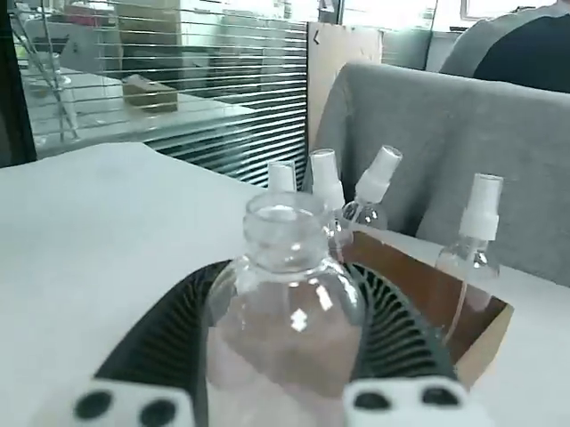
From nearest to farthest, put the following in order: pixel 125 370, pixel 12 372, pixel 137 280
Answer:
pixel 125 370 → pixel 12 372 → pixel 137 280

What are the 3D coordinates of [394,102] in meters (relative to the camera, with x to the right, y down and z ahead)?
(0.132, -0.146, 0.529)

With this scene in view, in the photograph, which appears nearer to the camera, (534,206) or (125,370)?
(125,370)

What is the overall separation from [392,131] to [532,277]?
0.25 metres

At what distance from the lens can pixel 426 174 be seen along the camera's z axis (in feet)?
1.73

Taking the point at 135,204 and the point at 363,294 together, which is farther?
the point at 135,204

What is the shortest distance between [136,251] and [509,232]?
44.6cm

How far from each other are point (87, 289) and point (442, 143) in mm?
436

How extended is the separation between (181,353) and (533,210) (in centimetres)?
47.7

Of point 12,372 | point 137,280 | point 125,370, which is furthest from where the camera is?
point 137,280

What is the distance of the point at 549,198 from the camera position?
1.467 feet

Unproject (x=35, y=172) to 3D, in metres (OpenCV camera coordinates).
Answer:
(-0.413, -0.067, 0.644)

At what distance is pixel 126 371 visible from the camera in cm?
8.3

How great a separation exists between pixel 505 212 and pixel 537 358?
6.96 inches

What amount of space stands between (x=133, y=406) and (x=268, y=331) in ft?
0.11

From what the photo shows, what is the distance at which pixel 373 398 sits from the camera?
0.246ft

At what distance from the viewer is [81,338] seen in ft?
1.13

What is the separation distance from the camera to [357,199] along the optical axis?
1.208 ft

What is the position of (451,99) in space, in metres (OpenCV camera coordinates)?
(0.189, -0.137, 0.483)

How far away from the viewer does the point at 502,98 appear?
0.45 metres

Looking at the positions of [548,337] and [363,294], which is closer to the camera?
[363,294]

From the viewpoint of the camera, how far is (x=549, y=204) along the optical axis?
44.9cm

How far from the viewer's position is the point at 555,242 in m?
0.46
